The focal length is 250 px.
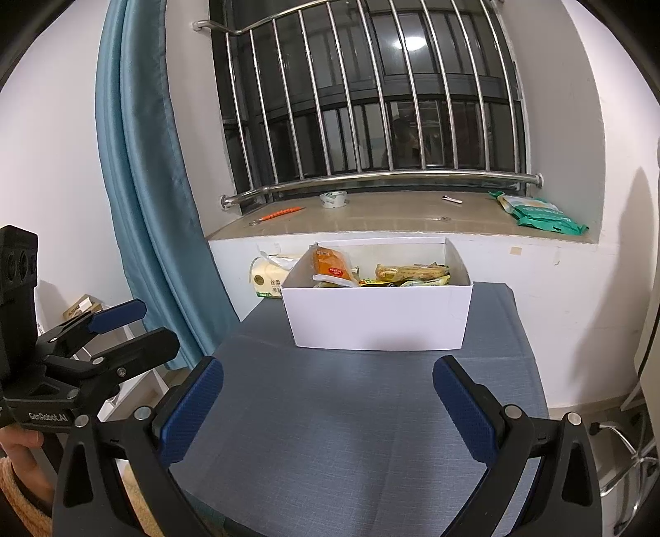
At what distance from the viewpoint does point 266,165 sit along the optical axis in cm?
106.0

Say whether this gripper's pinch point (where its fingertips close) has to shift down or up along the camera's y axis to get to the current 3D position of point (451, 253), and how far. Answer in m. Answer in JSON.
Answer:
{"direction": "up", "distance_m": 0.097}

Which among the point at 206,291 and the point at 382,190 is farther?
the point at 382,190

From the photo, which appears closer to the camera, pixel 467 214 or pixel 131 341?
pixel 131 341

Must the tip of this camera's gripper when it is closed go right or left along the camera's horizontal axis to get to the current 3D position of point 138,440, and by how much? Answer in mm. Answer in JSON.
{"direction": "left", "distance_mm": 56}

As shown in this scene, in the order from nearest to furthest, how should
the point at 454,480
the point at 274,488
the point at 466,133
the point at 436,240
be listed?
the point at 454,480 < the point at 274,488 < the point at 436,240 < the point at 466,133

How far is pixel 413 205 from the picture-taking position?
0.739 meters

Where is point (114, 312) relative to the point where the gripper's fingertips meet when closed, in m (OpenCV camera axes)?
(-0.182, -0.013, 0.033)

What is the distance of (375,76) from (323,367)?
0.960 meters

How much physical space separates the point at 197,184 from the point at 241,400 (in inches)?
29.42

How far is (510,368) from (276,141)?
1.143m

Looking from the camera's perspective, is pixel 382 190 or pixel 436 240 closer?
pixel 436 240

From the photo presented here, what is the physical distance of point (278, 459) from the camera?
0.828 feet

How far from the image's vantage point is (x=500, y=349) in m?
0.333

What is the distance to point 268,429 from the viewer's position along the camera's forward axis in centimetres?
29.3

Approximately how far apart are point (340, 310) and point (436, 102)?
893 mm

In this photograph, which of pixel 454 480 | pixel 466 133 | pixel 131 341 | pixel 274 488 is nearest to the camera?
pixel 131 341

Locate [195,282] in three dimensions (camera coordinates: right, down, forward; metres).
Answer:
(-0.399, -0.008, 0.715)

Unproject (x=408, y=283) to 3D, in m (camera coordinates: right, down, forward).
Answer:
(0.137, -0.002, 0.399)

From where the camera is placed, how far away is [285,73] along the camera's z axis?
2.616ft

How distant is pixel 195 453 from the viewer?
25.8 cm

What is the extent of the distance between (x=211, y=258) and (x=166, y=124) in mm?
462

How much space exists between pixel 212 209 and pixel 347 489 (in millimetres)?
924

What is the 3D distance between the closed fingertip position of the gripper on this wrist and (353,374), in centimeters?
25.4

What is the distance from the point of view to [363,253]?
53.2 cm

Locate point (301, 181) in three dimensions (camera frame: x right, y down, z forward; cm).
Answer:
(-9.9, -43.2, 100.3)

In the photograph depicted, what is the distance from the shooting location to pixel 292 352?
42.4 centimetres
